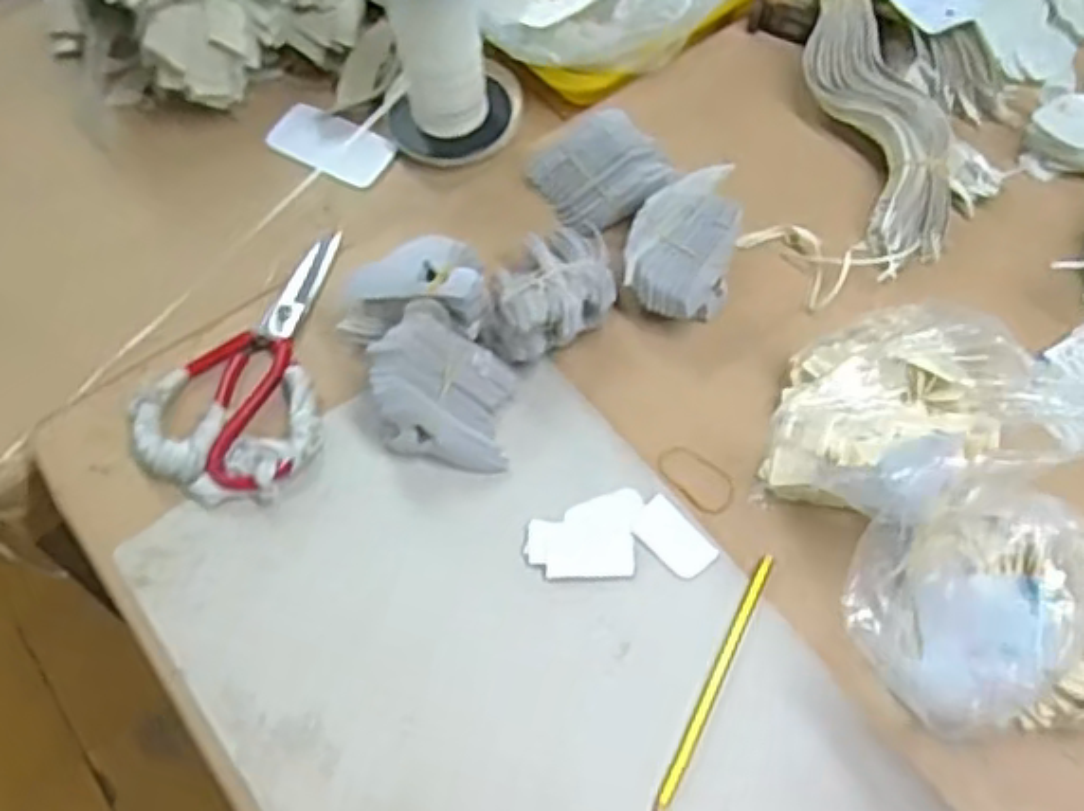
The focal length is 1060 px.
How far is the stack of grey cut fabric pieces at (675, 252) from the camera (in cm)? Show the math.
Endpoints: (709, 165), (673, 319)
True size ≈ 10.7 cm
Apparent size = √((709 - 673)² + (319 - 165)²) = 158 px
Distance = focal length · true size / apparent size = 1060 · 10.7 / 158 = 71.8 cm
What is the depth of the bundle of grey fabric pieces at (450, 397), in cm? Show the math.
Endpoints: (439, 304), (439, 461)
True size ≈ 10.0 cm
Apparent size = 461 - 304 = 157 px
Distance = focal length · true size / apparent size = 1060 · 10.0 / 157 = 67.5 cm
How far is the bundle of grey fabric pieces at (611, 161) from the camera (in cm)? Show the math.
Endpoints: (556, 216), (651, 137)
True size ≈ 8.9 cm
Apparent size = √((651 - 556)² + (216 - 137)²) = 124 px
Distance = focal length · true size / apparent size = 1060 · 8.9 / 124 = 76.1 cm
